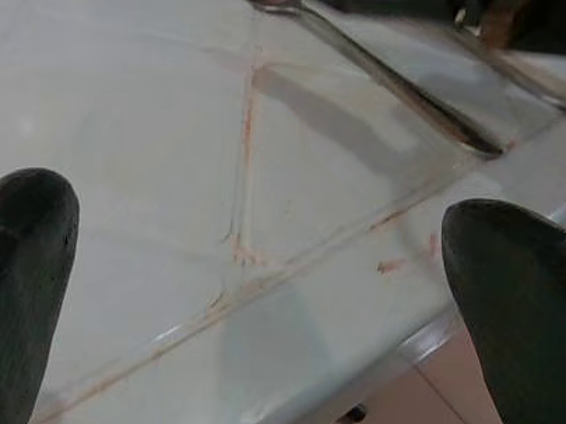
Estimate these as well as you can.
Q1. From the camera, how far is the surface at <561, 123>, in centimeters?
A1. approximately 23.1 cm

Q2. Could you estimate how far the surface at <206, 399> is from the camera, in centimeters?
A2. approximately 14.2 cm

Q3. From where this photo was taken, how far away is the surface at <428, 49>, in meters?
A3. approximately 0.257 m

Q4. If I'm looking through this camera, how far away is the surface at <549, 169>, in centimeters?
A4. approximately 21.3 cm

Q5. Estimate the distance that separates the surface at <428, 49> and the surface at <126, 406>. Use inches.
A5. approximately 7.8 in

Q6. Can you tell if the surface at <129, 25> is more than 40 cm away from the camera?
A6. no

